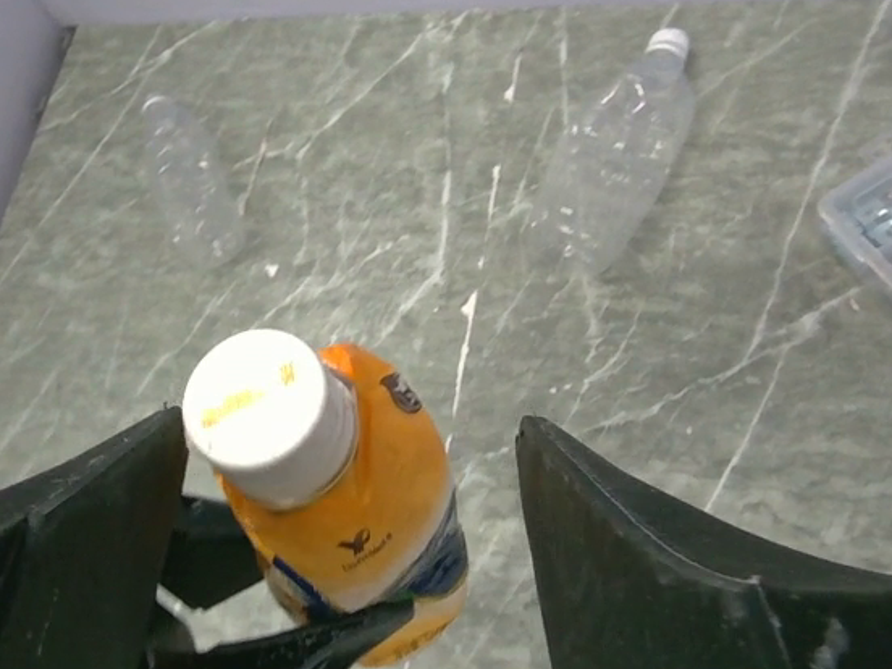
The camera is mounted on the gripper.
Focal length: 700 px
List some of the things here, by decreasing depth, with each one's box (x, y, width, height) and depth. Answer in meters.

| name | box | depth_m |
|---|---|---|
| clear plastic bottle | [142, 95, 104, 172] | 0.666 |
| clear plastic bottle | [525, 27, 170, 248] | 0.522 |

